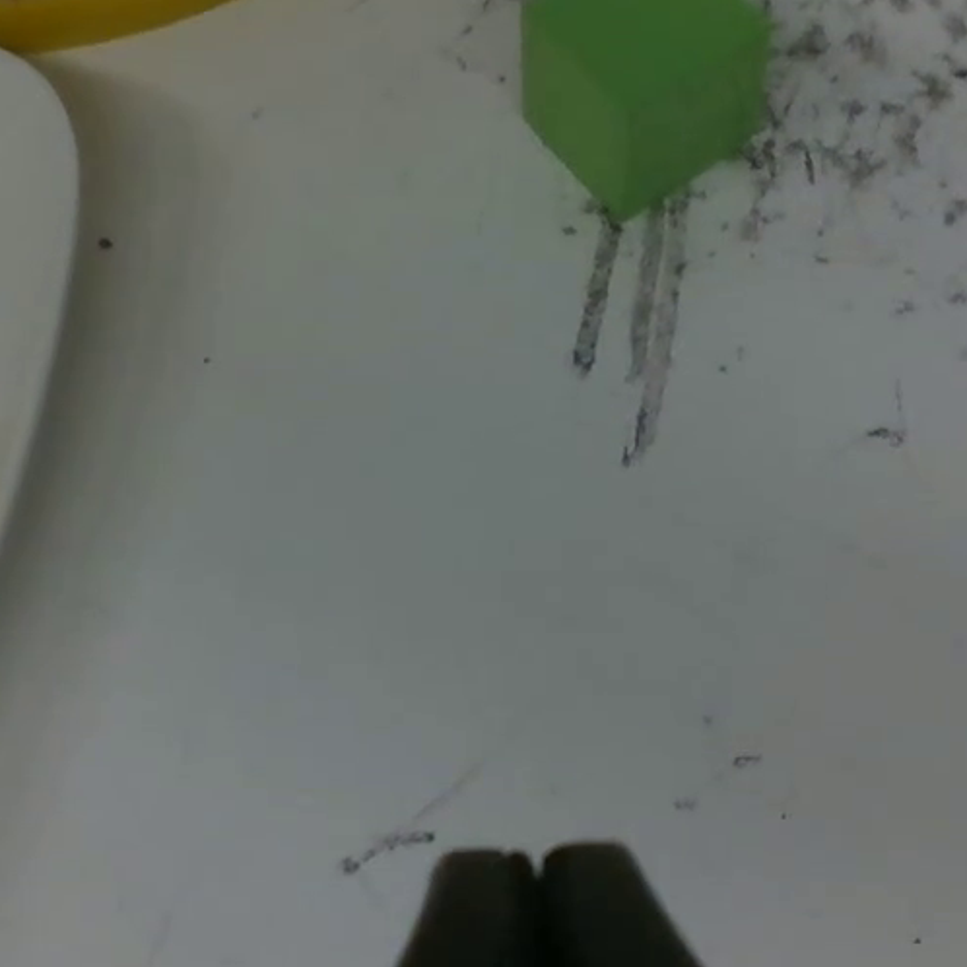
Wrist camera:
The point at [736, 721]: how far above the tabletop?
Its height is 0 millimetres.
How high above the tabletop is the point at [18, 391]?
Its height is 18 millimetres.
